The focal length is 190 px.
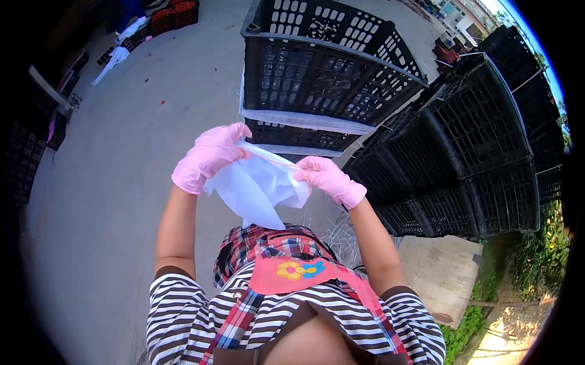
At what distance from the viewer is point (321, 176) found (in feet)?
1.180

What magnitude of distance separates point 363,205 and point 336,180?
7.3 cm

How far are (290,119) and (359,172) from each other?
0.597m

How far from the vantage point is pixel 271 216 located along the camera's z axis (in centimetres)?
44.6

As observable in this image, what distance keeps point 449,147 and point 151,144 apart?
5.884 ft

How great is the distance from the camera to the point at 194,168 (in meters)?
0.251

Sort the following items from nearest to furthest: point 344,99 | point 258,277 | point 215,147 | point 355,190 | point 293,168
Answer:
1. point 258,277
2. point 215,147
3. point 355,190
4. point 293,168
5. point 344,99

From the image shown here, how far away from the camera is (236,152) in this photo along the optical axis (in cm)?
32.0

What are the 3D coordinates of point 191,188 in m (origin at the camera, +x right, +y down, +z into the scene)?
(-0.152, -0.002, 0.257)

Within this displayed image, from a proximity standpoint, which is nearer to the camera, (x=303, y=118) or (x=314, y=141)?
(x=303, y=118)

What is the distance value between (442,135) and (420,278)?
1298 mm

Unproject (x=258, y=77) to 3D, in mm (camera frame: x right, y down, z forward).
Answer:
(-80, -276, 396)

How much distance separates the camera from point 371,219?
1.106 feet

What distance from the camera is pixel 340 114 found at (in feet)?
1.898

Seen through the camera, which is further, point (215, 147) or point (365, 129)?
point (365, 129)

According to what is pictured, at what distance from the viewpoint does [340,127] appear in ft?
2.084

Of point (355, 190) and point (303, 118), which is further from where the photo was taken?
point (303, 118)

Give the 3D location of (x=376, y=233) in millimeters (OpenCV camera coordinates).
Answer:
(166, 84, 331)

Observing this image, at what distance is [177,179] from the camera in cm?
24.8

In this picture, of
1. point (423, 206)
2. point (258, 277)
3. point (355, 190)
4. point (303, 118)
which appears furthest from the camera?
point (423, 206)

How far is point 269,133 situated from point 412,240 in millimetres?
1533

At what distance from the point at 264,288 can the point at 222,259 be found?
0.847ft

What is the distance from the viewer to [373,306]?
0.203m
